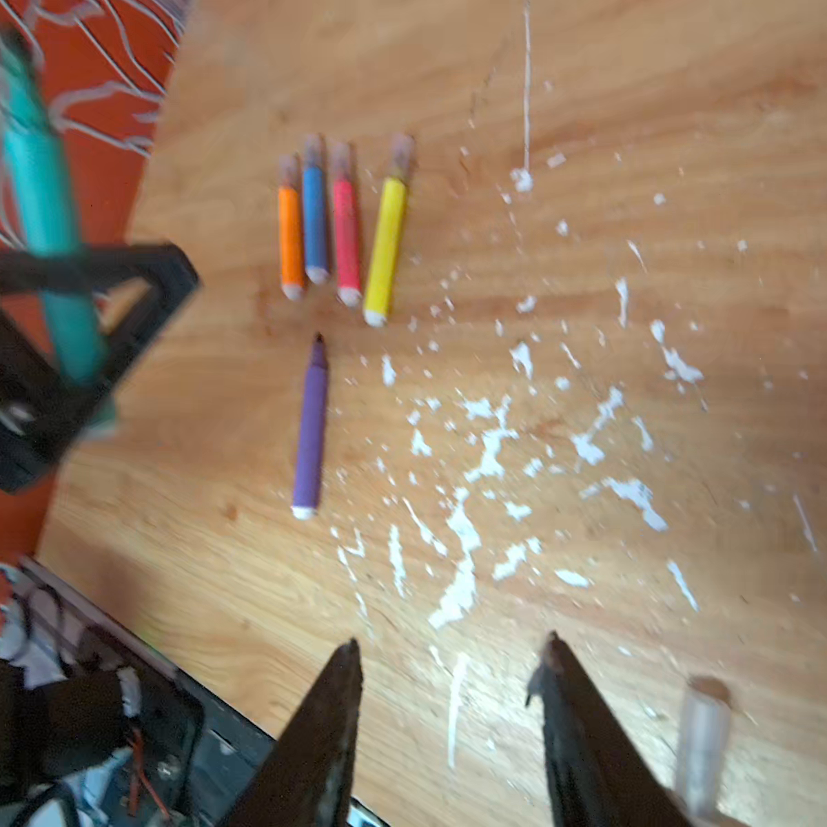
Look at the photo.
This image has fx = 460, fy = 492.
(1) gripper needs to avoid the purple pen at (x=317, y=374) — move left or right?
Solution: right
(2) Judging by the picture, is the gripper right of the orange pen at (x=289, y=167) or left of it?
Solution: right
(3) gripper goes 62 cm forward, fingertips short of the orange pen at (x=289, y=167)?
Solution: no
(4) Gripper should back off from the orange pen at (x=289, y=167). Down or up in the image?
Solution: down
